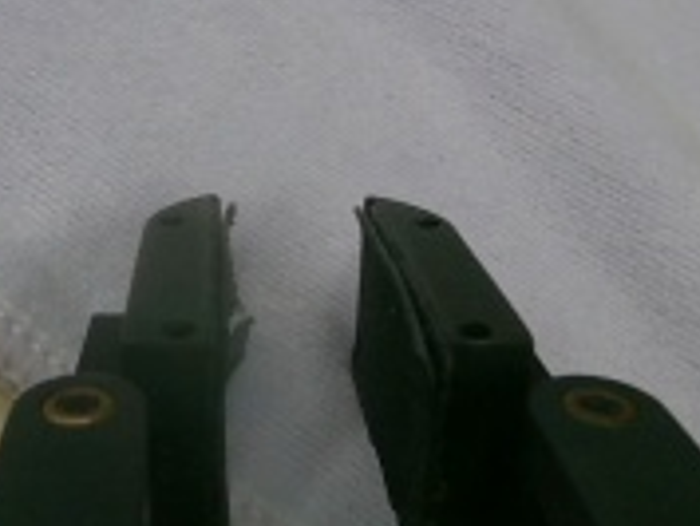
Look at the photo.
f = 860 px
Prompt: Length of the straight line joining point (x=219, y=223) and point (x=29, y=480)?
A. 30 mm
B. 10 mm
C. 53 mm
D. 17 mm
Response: C.

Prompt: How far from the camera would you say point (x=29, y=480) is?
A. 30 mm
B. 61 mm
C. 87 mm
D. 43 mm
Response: B.

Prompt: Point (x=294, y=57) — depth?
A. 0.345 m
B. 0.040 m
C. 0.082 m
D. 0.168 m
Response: D.

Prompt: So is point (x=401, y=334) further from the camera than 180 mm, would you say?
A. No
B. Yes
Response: A.

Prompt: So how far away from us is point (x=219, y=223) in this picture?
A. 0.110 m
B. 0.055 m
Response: A.

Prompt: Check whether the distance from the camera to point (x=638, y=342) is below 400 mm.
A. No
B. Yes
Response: B.

